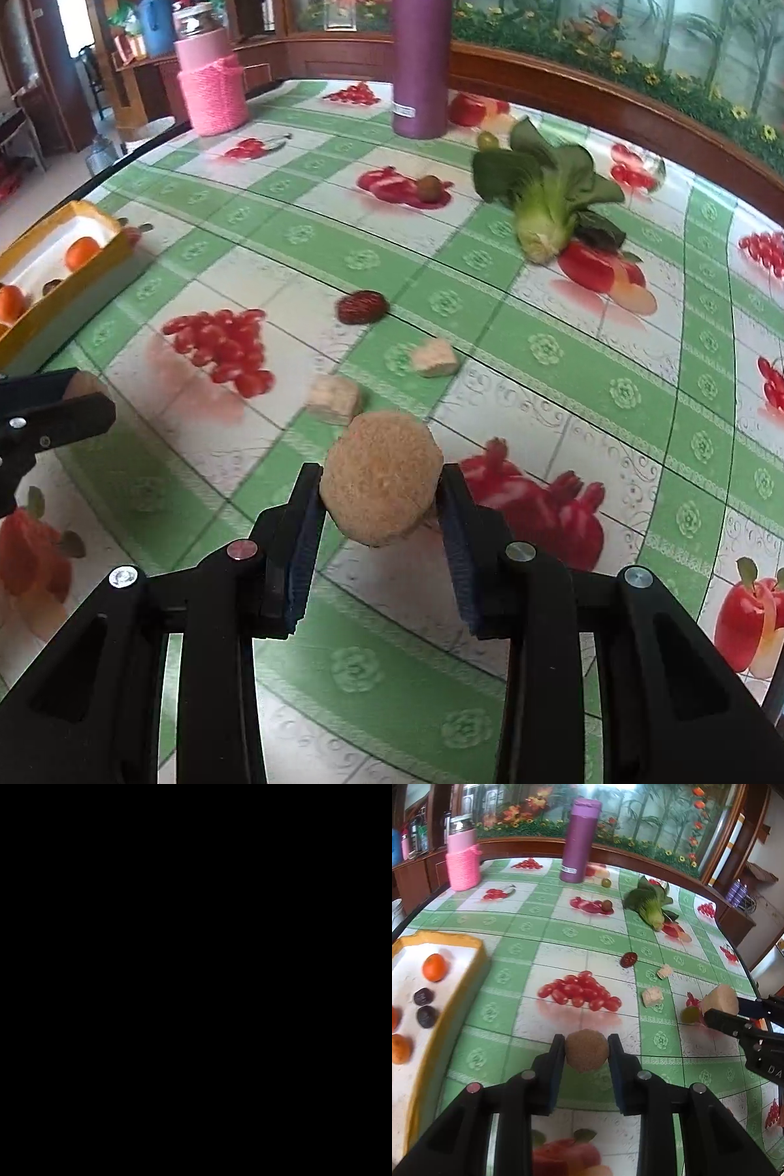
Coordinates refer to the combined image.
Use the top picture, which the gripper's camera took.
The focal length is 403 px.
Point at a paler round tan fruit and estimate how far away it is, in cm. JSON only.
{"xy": [380, 478], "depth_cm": 10.3}
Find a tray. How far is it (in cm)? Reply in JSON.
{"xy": [54, 308], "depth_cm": 21.0}
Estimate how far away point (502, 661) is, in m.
0.135
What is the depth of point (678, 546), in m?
0.154
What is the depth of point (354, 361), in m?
0.222
